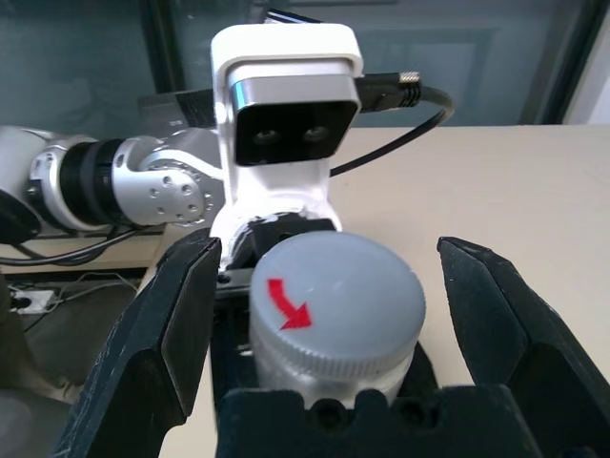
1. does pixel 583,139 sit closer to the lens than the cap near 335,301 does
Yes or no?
no
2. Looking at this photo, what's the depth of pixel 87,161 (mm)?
244 mm
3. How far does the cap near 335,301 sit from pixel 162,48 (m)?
0.982 m
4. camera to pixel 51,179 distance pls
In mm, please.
243 mm
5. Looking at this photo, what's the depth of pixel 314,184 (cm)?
18.8 cm
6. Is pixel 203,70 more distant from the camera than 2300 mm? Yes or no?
no
